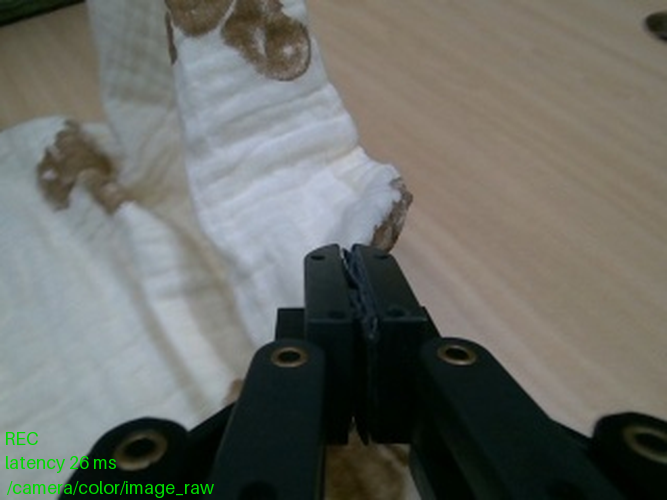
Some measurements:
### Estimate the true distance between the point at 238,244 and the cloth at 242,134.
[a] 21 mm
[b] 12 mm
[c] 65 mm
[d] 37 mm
[d]

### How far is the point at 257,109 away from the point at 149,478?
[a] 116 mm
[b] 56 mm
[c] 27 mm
[a]

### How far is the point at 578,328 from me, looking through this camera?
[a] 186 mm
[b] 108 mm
[a]

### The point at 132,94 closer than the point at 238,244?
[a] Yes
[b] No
[b]

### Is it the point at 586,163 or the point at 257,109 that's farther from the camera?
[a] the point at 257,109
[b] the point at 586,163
[b]

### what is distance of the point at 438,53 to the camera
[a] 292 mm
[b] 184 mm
[a]

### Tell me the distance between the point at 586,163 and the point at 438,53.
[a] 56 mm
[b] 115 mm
[b]

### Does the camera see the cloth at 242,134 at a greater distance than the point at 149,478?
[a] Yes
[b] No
[a]

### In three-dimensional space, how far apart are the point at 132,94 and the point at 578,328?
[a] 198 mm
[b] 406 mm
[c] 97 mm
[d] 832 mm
[a]

